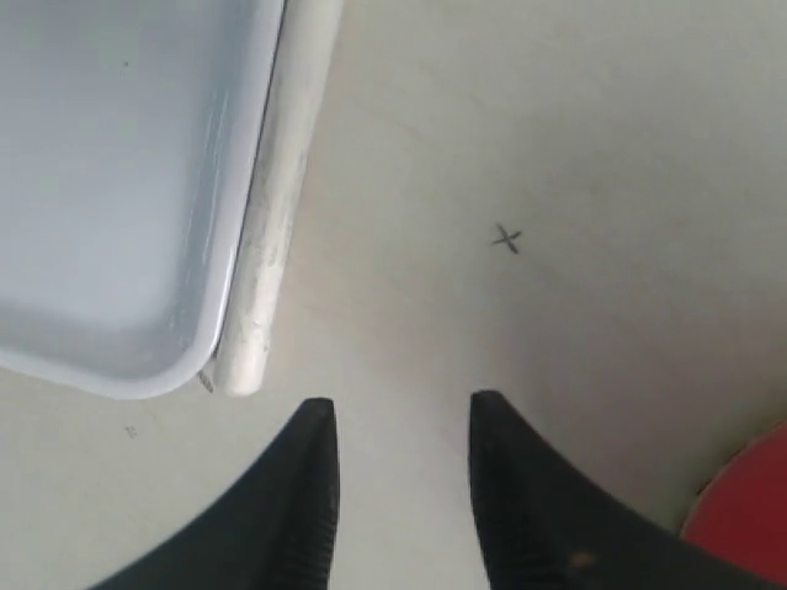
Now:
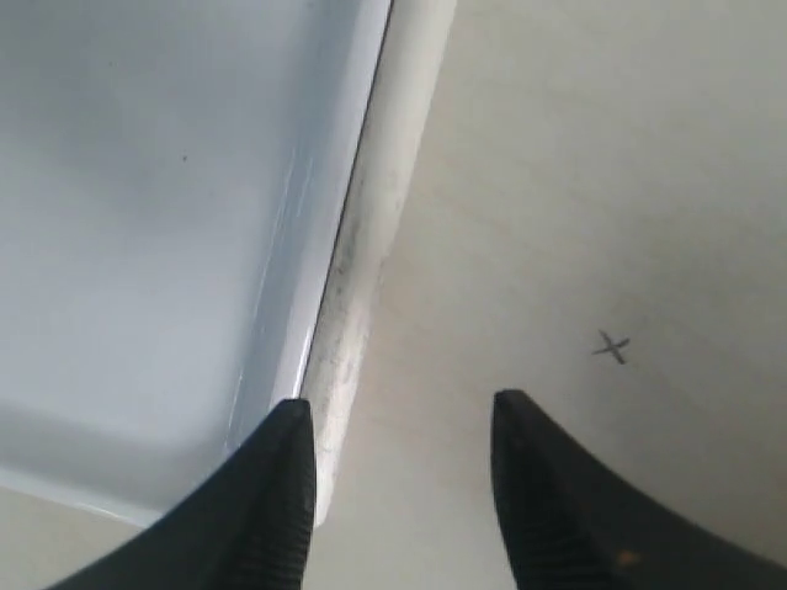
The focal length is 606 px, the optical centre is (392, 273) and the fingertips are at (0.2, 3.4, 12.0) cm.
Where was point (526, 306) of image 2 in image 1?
[432, 201]
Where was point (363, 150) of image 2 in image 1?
[280, 54]
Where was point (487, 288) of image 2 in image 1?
[397, 185]
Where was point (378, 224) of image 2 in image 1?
[297, 120]
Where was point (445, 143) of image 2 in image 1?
[357, 48]
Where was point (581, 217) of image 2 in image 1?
[480, 121]
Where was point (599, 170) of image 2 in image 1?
[495, 78]
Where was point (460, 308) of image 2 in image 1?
[373, 201]
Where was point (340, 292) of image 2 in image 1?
[264, 183]
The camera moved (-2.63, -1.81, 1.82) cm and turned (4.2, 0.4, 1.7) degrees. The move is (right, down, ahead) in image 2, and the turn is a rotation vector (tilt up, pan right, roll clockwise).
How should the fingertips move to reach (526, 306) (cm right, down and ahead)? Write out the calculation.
Match in image 1: (432, 201)
Lens distortion: small
With the camera's turn undone = (432, 201) rotated by (-4.2, -0.4, -1.7) degrees = (426, 245)
Shift in x = 426 - 526 = -100 px
Pixels from centre = 426 - 392 = 34 px
Depth = (focal length * move right - pixels from centre * move ahead) / shift = (606 * (-2.63) - 34 * 1.82) / (-100) = (-1593.78 - 61.88) / (-100) = -1655.66 / (-100) = 16.6 cm
Right of the camera = (x - centre x) * depth / focal length = (526 - 392) * 16.6 / 606 = 3.7 cm
Down from the camera = (y - centre y) * depth / focal length = (306 - 273) * 16.6 / 606 = 0.9 cm
Offset = (right, down, depth) - fingertips = (3.7, 0.9, 16.6) - (0.2, 3.4, 12.0) = (3.5, -2.5, 4.6) cm
Would closing now pinch that exact spot? no
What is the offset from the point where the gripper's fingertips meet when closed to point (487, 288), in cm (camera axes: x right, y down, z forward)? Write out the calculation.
Match in image 1: (397, 185)
Lens distortion: small
With the camera's turn undone = (397, 185) rotated by (-4.2, -0.4, -1.7) degrees = (391, 230)
Shift in x = 391 - 487 = -96 px
Pixels from centre = 391 - 392 = -1 px
Depth = (focal length * move right - pixels from centre * move ahead) / shift = (606 * (-2.63) - (-1) * 1.82) / (-96) = (-1593.78 - (-1.82)) / (-96) = -1591.96 / (-96) = 16.6 cm
Right of the camera = (x - centre x) * depth / focal length = (487 - 392) * 16.6 / 606 = 2.6 cm
Down from the camera = (y - centre y) * depth / focal length = (288 - 273) * 16.6 / 606 = 0.4 cm
Offset = (right, down, depth) - fingertips = (2.6, 0.4, 16.6) - (0.2, 3.4, 12.0) = (2.4, -3.0, 4.6) cm
Would closing now pinch that exact spot? no
